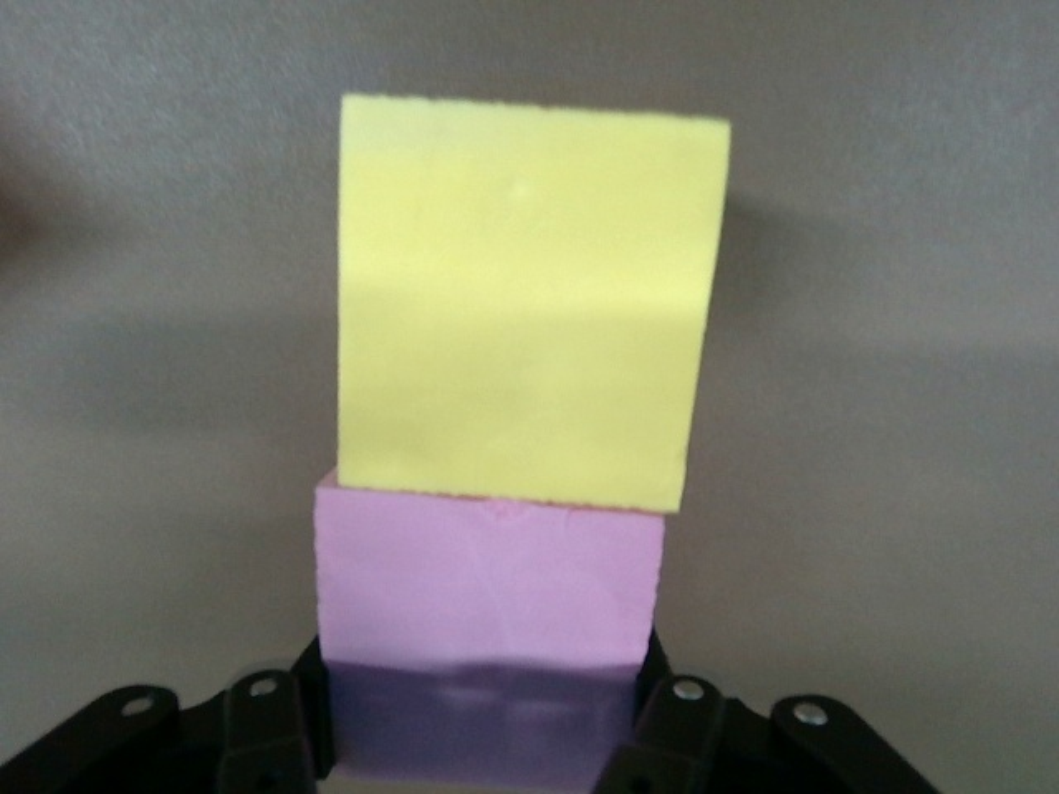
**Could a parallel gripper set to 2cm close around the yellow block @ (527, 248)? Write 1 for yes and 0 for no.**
0

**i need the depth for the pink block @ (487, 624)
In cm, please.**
Approximately 11.5cm.

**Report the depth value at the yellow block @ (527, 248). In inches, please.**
Approximately 3.8in.

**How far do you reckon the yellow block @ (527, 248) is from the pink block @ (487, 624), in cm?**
Approximately 6.6cm.

